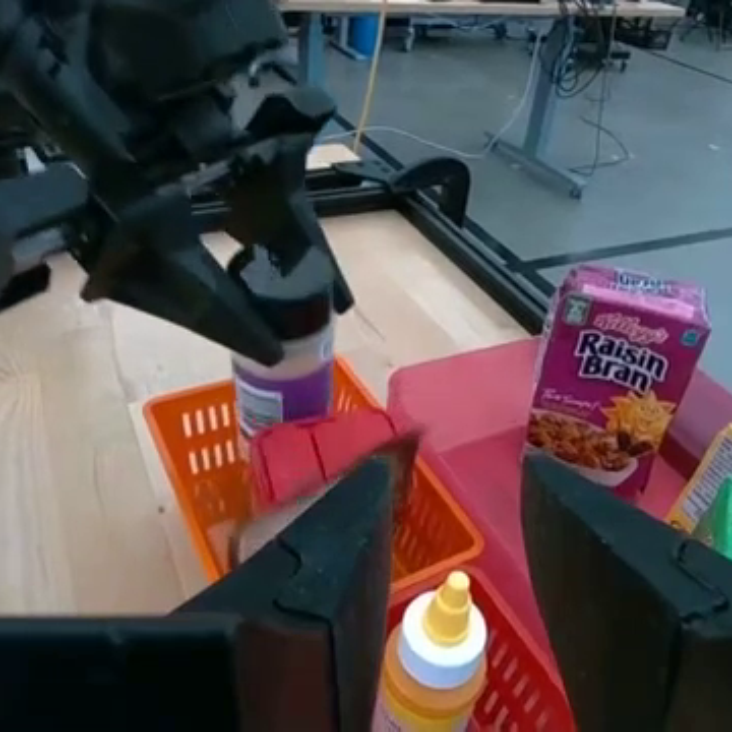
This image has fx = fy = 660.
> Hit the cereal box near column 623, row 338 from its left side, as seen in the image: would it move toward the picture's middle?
no
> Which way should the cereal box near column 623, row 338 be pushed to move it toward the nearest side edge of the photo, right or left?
right
